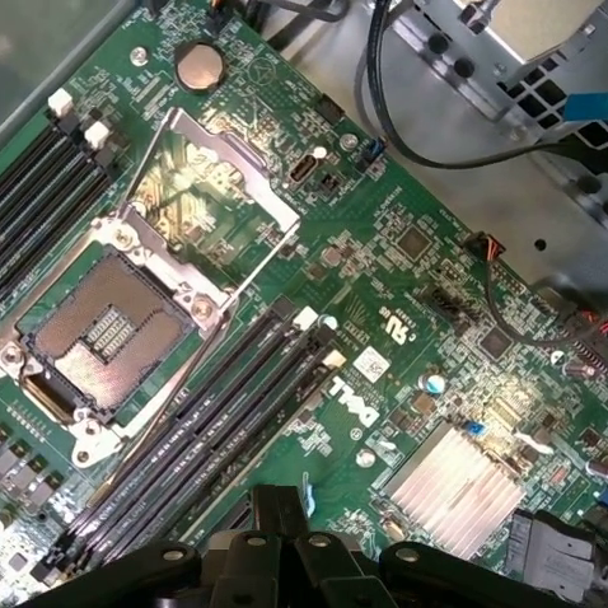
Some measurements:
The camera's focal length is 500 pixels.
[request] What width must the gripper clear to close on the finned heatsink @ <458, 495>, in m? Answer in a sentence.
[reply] The width of the finned heatsink @ <458, 495> is 0.049 meters.
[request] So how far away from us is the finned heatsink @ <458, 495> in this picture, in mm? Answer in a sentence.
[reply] In this image, the depth of the finned heatsink @ <458, 495> is roughly 216 millimeters.
